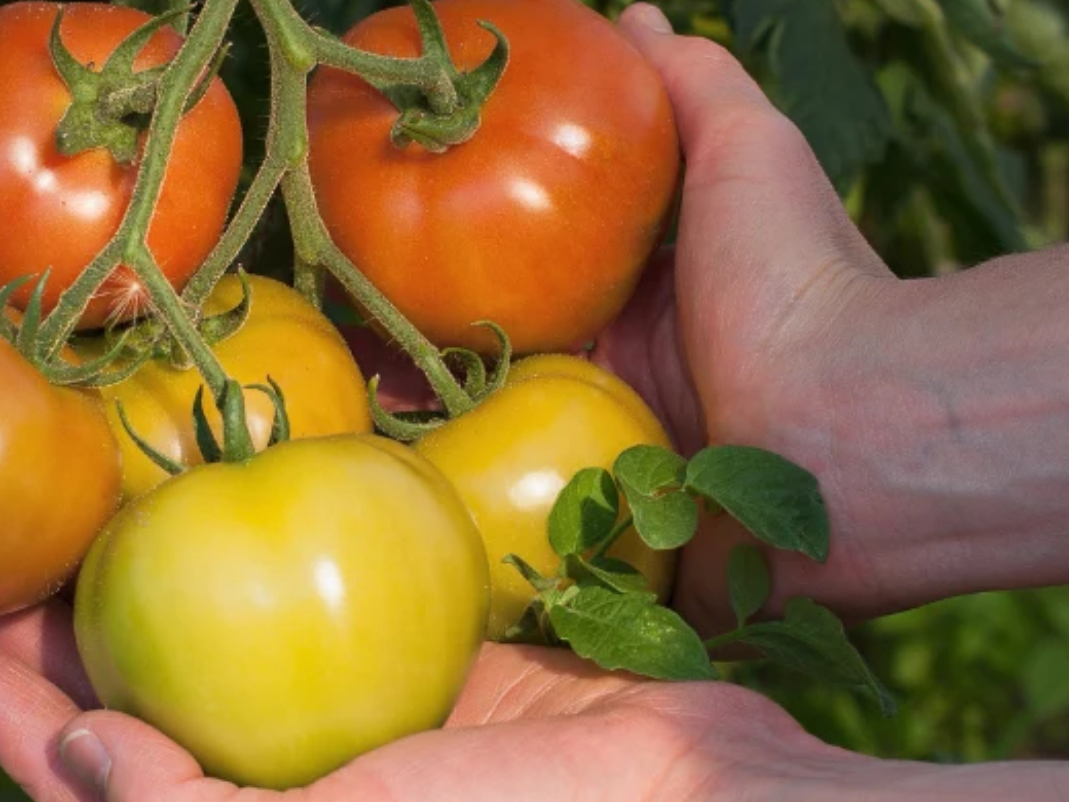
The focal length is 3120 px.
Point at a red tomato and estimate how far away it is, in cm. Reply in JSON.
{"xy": [510, 177], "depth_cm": 64.6}
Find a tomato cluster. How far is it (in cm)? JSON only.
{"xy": [262, 451], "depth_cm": 59.5}
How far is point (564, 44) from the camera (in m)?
0.660
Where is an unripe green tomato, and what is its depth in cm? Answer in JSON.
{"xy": [286, 609], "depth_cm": 57.2}
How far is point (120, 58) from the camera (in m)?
0.605
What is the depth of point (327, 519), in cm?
57.6
